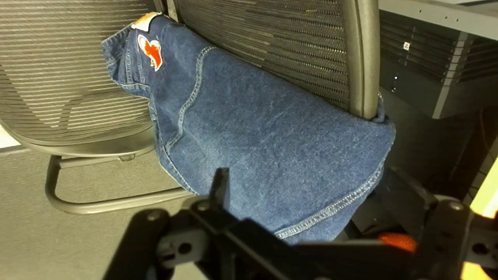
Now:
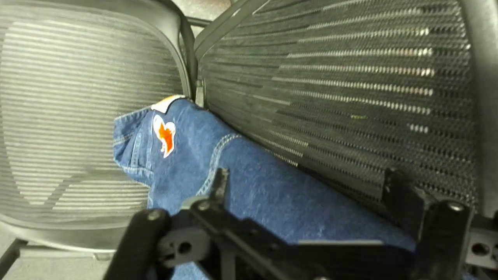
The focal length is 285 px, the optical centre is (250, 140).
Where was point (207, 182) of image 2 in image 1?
[196, 85]
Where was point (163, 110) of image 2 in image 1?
[145, 29]
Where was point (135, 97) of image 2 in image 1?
[113, 18]
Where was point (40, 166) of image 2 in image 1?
[49, 95]
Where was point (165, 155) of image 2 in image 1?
[155, 69]
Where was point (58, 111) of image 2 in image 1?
[47, 42]
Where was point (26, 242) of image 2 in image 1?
[61, 156]
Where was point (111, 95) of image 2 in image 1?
[90, 19]
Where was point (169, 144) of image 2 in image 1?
[157, 59]
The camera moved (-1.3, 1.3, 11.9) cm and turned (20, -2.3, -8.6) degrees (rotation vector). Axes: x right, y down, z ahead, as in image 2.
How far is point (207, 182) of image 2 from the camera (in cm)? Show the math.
In image 1: (196, 85)
Lens distortion: small
With the camera's turn undone = (196, 85) rotated by (-20, 2.3, 8.6) degrees = (210, 179)
Disparity in x = 210 - 207 = 3 px, too small to triangulate
Estimated depth ≈ 33.9 cm
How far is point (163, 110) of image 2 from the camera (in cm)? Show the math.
In image 1: (145, 29)
Lens distortion: small
With the camera's turn undone = (145, 29) rotated by (-20, 2.3, 8.6) degrees = (174, 122)
Disparity in y = 122 - 110 = 12 px
Pixels from centre = 122 - 140 = -18 px
Depth = (focal length * move down - pixels from centre * move ahead) / disparity = (285 * 1.3 - (-18) * 11.9) / 12 = (370.5 - (-214.2)) / 12 = 584.7 / 12 = 48.7 cm
